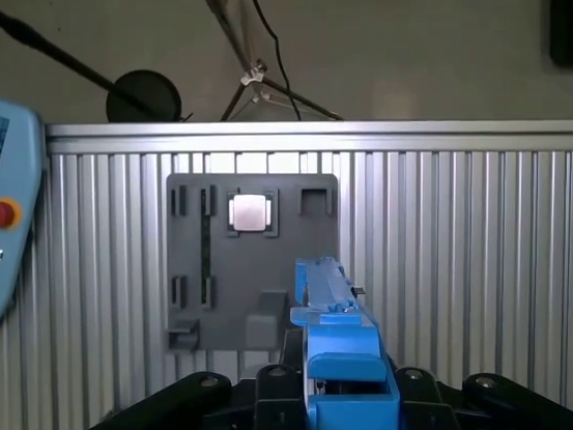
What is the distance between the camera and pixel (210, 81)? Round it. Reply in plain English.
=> The range from the camera to pixel (210, 81) is 51 inches.
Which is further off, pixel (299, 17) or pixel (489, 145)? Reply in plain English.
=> Between pixel (299, 17) and pixel (489, 145), the more distant from the lens is pixel (299, 17).
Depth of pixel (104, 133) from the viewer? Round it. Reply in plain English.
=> The picture puts pixel (104, 133) at a depth of 20 inches.
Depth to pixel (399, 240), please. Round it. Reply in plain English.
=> In this image, the depth of pixel (399, 240) is roughly 19 inches.
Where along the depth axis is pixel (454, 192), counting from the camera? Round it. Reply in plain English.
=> Pixel (454, 192) lies at roughly 19 inches from the camera.
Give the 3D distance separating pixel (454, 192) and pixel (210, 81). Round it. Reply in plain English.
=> The straight-line distance between pixel (454, 192) and pixel (210, 81) is 39 inches.
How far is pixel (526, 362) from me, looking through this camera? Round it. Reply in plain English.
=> Pixel (526, 362) appears at a camera distance of 19 inches.
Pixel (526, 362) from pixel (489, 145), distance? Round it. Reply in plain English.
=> A string stretched from pixel (526, 362) to pixel (489, 145) would measure 11 inches.
